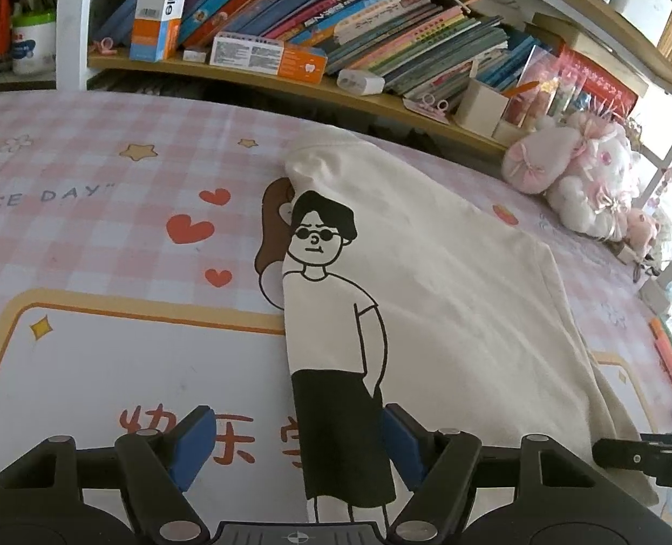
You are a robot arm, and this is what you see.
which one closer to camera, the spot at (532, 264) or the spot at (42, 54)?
Between the spot at (532, 264) and the spot at (42, 54), the one closer to the camera is the spot at (532, 264).

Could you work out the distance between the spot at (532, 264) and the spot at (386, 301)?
As the crow flies, the spot at (532, 264) to the spot at (386, 301) is 18.6 centimeters.

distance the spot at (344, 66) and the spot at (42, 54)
Taking depth into account, the spot at (344, 66) and the spot at (42, 54) are 44.9 centimeters apart.

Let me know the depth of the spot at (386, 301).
The spot at (386, 301) has a depth from the camera of 24.2 centimeters.

